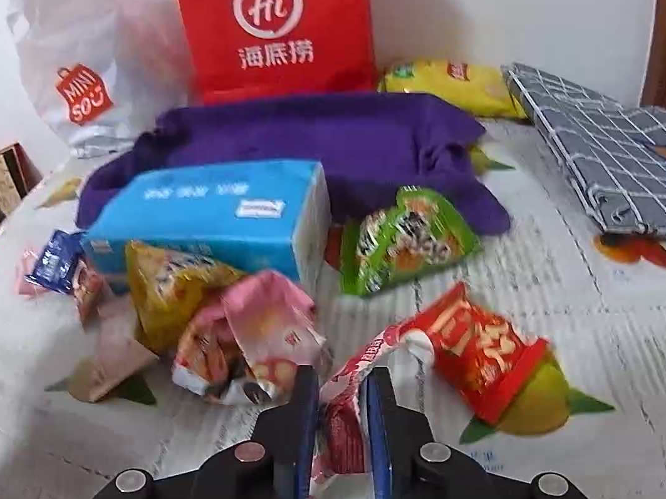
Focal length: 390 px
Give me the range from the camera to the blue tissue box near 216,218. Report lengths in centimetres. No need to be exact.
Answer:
21 cm
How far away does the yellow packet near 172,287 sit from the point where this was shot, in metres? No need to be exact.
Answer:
0.16 m
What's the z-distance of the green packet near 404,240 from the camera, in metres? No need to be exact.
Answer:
0.22 m
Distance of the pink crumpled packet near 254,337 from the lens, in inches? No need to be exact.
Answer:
6 in
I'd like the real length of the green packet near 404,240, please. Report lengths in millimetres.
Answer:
81 mm
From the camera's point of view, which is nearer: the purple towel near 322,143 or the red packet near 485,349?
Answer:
the red packet
